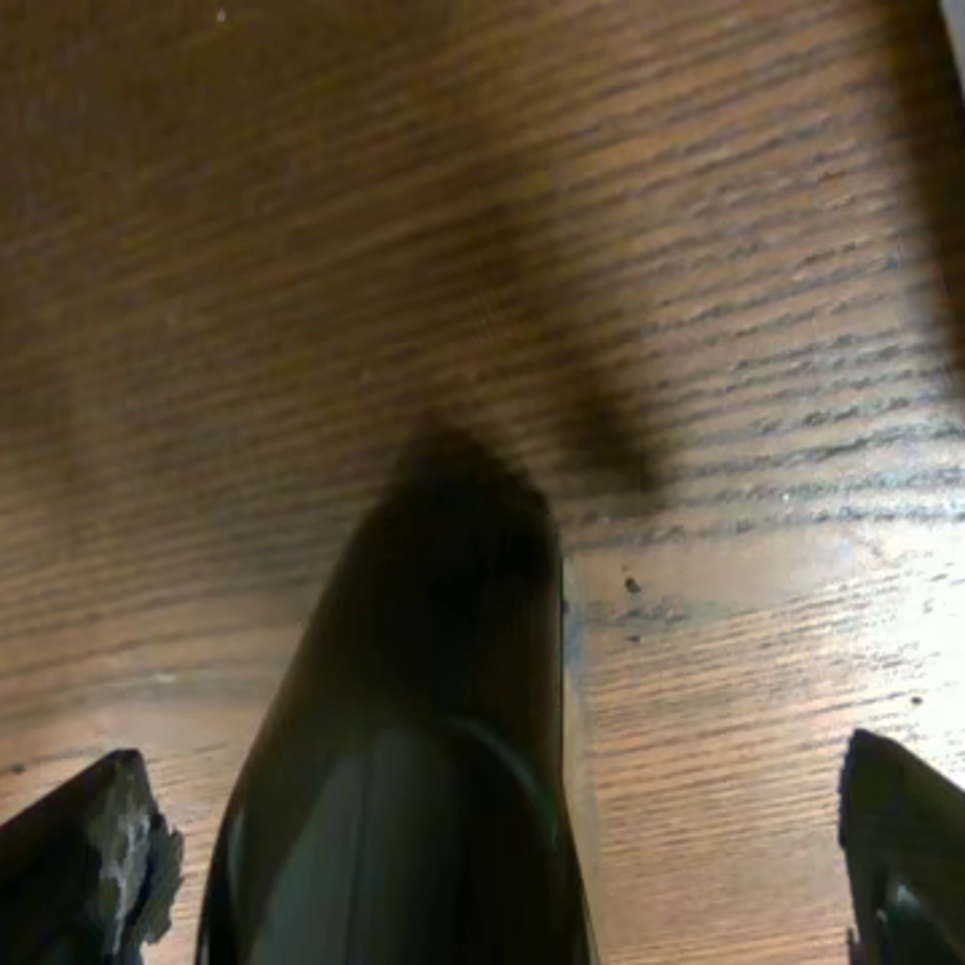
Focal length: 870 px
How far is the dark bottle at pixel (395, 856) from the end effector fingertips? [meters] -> ~0.029 m
